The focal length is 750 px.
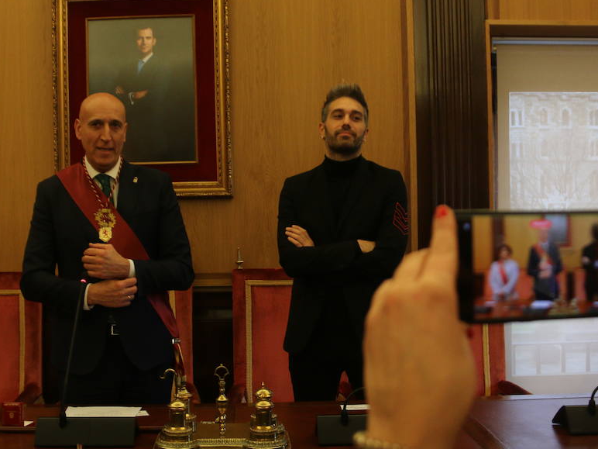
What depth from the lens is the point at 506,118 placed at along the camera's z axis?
437cm

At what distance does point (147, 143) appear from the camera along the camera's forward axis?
12.8 ft

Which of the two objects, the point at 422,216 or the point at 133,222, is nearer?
the point at 133,222

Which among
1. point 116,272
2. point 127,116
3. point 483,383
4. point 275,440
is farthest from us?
point 127,116

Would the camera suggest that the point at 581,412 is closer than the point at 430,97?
Yes

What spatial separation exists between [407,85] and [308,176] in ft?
3.97

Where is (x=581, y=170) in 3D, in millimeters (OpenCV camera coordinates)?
(1598, -304, 4455)

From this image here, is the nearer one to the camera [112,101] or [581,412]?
[581,412]

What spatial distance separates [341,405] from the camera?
2342mm

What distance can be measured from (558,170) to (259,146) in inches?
68.6

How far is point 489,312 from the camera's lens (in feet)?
2.17

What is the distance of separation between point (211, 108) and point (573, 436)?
8.19 ft

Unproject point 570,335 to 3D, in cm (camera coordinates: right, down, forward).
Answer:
(155, 64, 449)

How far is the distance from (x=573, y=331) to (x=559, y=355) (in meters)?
0.18

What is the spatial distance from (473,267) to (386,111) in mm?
3436

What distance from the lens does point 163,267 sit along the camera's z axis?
2703 millimetres

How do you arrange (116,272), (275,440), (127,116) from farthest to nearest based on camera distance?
(127,116) → (116,272) → (275,440)

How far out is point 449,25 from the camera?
402 centimetres

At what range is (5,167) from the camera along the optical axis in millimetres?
3901

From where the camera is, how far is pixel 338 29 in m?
4.00

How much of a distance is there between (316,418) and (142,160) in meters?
2.22

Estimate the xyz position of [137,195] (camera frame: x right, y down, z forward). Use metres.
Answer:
(-0.63, -0.11, 2.86)

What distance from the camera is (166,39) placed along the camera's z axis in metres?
3.89
